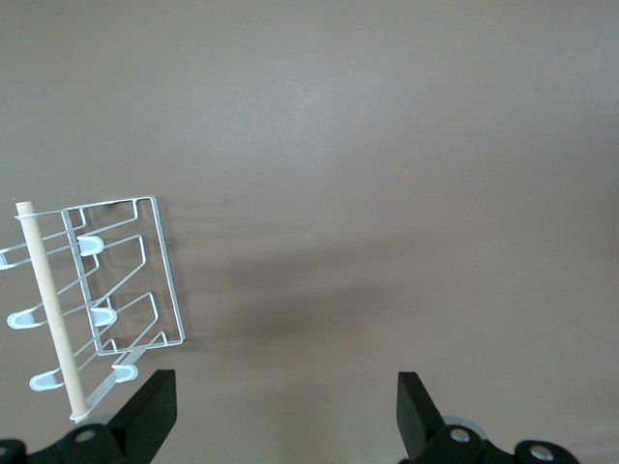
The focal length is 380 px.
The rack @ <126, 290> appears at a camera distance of 22.1 in.
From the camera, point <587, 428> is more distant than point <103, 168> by 4.3 in.
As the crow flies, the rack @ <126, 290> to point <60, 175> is 7.4 in.
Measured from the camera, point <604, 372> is 24.3 in away.
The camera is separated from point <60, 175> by 20.7 in.
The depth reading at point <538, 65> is 20.5 in.
